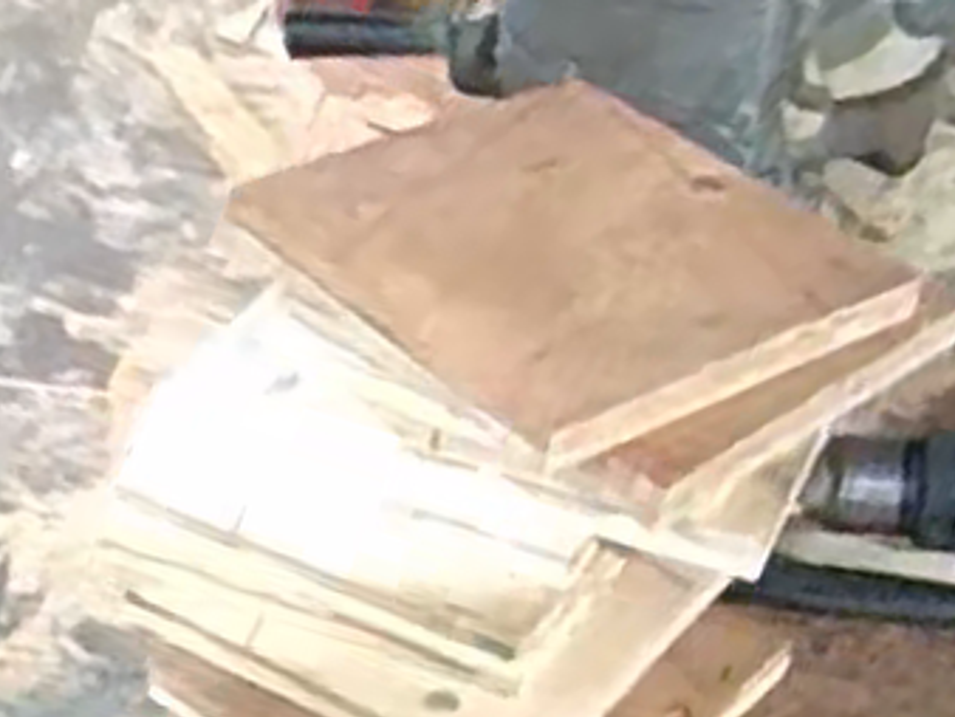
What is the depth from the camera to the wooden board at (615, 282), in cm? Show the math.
Opposite edges: (229, 208), (917, 295)
Actual size parallel to the image plane ≈ 23.9 cm
Apparent size = √((917 − 229)² + (295 − 208)²) = 693 px
Focal length ≈ 1920 px
Depth = focal length × actual size ÷ apparent size = 1920 × 23.9 ÷ 693 = 66.2 cm
